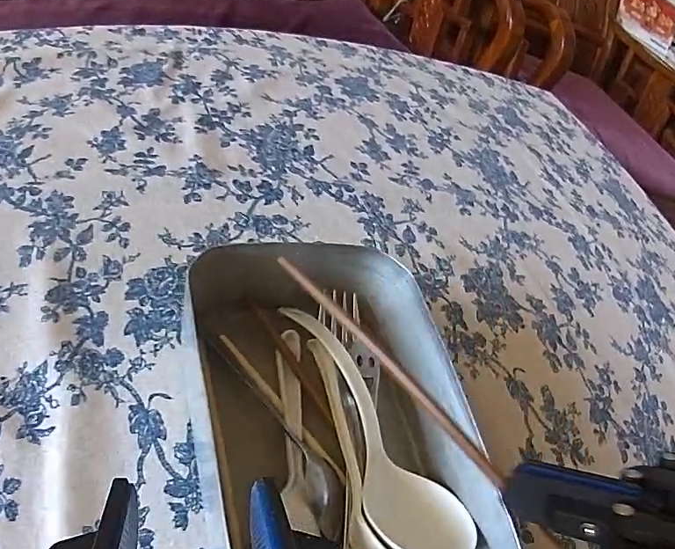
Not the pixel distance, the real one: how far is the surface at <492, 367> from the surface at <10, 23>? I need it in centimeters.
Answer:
Approximately 101.1cm
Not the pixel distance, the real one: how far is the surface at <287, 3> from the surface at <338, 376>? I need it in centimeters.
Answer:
Approximately 109.3cm
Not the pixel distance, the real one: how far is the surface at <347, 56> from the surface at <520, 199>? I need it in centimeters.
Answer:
Approximately 29.5cm
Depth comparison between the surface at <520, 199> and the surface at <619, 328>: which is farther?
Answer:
The surface at <520, 199>
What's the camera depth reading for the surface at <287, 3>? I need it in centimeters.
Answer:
Approximately 113.3cm
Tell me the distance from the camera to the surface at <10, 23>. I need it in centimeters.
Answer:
Approximately 82.3cm
